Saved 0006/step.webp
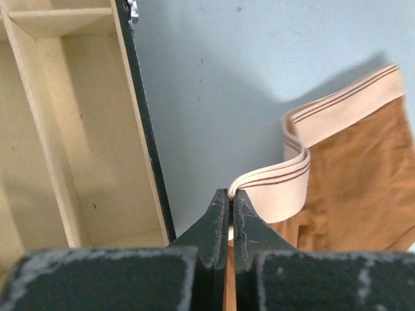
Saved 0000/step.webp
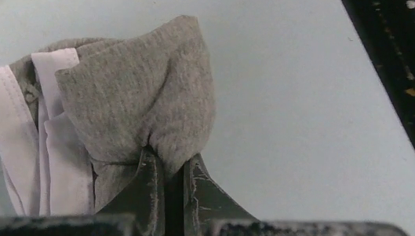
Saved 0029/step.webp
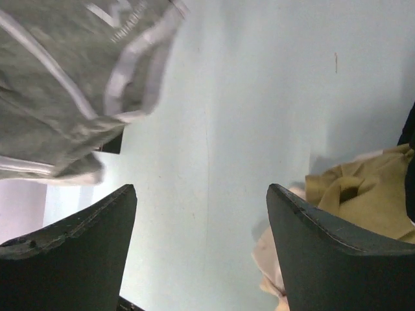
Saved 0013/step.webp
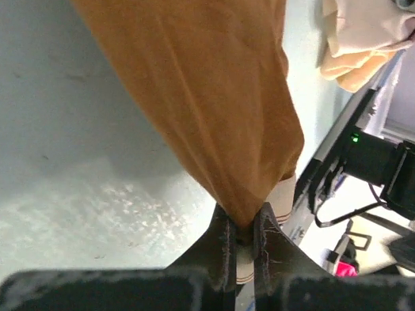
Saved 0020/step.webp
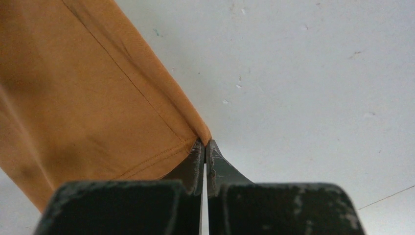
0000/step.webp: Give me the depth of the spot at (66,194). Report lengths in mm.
142

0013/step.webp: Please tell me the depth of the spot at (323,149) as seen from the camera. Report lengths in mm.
388

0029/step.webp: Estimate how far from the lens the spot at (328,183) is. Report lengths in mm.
295

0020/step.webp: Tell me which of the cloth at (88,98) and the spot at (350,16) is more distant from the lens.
cloth at (88,98)

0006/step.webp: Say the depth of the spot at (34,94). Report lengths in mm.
189

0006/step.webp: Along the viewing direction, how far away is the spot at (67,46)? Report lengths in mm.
228

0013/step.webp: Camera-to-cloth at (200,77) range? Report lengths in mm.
104

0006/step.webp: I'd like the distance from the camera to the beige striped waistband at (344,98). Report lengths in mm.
279

